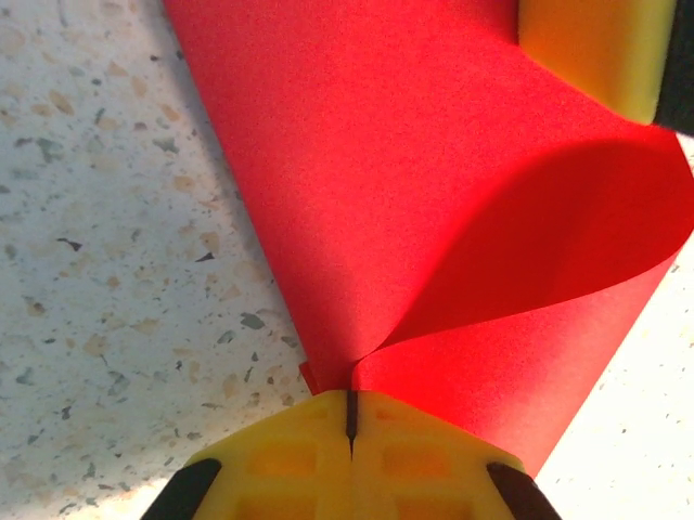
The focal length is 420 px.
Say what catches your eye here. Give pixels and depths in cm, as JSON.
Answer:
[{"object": "thin bright red paper sheet", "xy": [412, 195], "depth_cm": 8.4}]

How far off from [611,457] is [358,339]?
122 mm

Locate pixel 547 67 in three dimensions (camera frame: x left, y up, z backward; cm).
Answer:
(-3.7, 3.6, -7.8)

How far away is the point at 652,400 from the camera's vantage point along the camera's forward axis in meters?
0.147

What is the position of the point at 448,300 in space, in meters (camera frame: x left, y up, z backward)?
(-0.022, -0.009, -0.094)

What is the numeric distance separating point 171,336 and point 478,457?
5.8 centimetres

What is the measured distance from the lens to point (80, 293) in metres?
0.072

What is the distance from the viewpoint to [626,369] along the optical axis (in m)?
0.136

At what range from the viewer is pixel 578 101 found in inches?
3.58

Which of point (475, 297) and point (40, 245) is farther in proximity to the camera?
point (475, 297)

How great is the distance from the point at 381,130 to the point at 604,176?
0.194ft

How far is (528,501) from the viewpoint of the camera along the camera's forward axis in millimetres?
53

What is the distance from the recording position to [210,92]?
69 mm

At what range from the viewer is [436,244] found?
0.089 meters

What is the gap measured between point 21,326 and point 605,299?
0.405 ft

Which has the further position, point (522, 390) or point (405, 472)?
point (522, 390)

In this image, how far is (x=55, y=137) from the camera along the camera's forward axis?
6.5 centimetres
